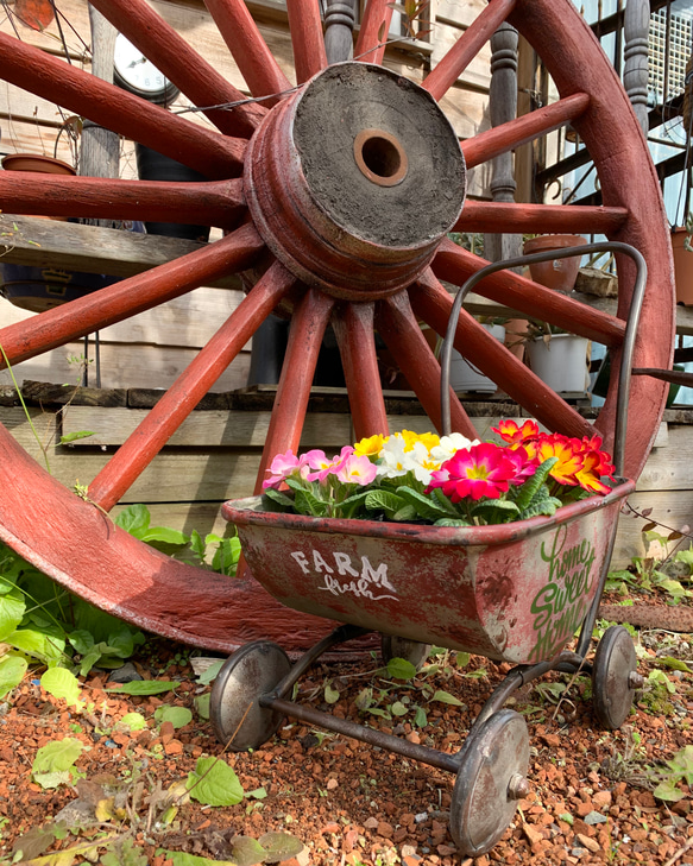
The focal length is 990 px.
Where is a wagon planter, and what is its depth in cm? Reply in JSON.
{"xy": [440, 574], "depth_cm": 84.9}
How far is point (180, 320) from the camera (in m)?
1.80
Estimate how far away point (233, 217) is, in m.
1.19
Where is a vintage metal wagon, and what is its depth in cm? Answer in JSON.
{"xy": [443, 608], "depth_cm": 86.4}
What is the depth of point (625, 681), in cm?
105.0
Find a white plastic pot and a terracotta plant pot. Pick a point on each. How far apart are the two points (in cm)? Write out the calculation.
White plastic pot: pixel (471, 372), depth ≈ 166.7 cm
Terracotta plant pot: pixel (558, 266), depth ≈ 158.5 cm
Offset across the image ≈ 20.9 cm
Depth offset = 166.7 - 158.5 = 8.2 cm
Total distance = √(offset across the image² + depth offset²) = √(20.9² + 8.2²) = 22.5 cm
